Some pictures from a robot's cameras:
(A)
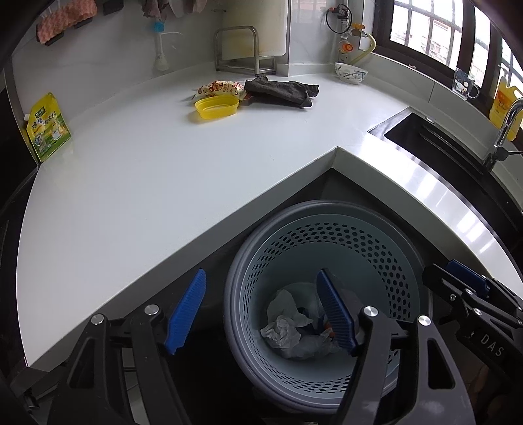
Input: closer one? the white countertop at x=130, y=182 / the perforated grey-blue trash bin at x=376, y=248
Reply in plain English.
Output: Comparing the white countertop at x=130, y=182 and the perforated grey-blue trash bin at x=376, y=248, the smaller distance from the camera belongs to the white countertop.
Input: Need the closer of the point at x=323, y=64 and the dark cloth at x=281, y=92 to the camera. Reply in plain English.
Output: Of the point at x=323, y=64 and the dark cloth at x=281, y=92, nearest the camera position is the dark cloth at x=281, y=92.
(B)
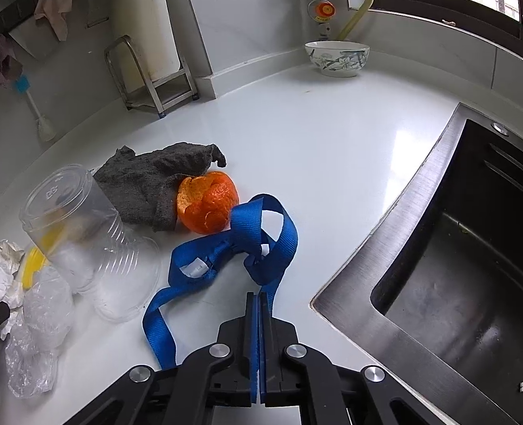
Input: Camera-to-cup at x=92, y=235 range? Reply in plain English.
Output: Seen from the camera, the cup at x=92, y=235 lies at a depth of 11.2 cm.
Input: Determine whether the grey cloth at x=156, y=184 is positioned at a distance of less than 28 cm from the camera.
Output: Yes.
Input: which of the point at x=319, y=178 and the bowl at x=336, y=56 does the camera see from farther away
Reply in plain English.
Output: Comparing the bowl at x=336, y=56 and the point at x=319, y=178, the more distant object is the bowl at x=336, y=56.
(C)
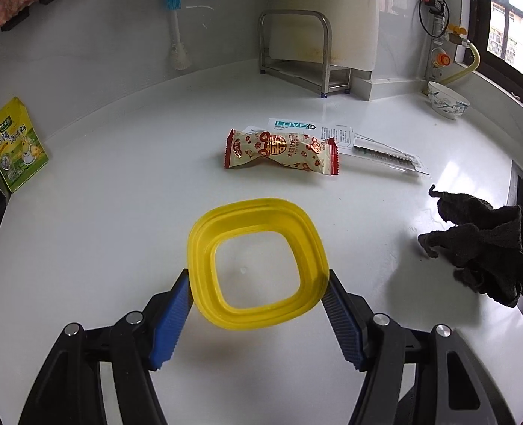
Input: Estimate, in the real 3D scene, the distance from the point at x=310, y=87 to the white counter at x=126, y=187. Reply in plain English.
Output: The direct distance between the point at x=310, y=87 and the white counter at x=126, y=187 works out to 37.4 cm.
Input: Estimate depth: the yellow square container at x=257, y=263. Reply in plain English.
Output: The depth of the yellow square container at x=257, y=263 is 17.5 cm.
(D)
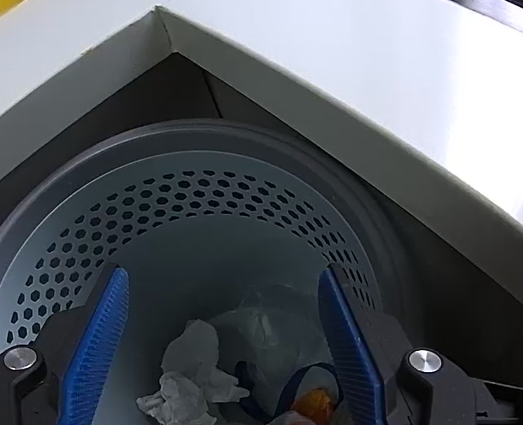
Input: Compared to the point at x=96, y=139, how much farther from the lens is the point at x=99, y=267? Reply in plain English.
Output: Subtracting the depth of the point at x=96, y=139 from that of the point at x=99, y=267 gives 5.3 cm.
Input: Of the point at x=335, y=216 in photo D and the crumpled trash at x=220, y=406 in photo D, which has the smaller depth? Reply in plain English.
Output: Of the point at x=335, y=216 in photo D and the crumpled trash at x=220, y=406 in photo D, nearest the camera position is the point at x=335, y=216 in photo D.
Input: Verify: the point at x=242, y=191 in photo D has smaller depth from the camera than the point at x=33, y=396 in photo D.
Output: No.
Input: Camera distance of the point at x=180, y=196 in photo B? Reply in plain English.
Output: Relative to the camera, the point at x=180, y=196 in photo B sits at a depth of 16.7 cm.
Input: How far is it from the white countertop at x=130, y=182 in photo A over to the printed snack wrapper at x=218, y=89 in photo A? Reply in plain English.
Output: In the real scene, the white countertop at x=130, y=182 in photo A and the printed snack wrapper at x=218, y=89 in photo A are separated by 23.6 cm, point to point.
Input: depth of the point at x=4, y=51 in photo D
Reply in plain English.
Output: The distance between the lens and the point at x=4, y=51 in photo D is 26.0 cm.
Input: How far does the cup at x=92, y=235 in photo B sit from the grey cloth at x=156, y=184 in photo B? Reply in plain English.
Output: distance from the grey cloth at x=156, y=184 in photo B to the cup at x=92, y=235 in photo B is roughly 8.5 cm
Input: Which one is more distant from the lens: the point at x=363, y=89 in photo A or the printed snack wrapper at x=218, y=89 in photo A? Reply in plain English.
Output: Measured from the camera, the farther of the point at x=363, y=89 in photo A and the printed snack wrapper at x=218, y=89 in photo A is the point at x=363, y=89 in photo A.
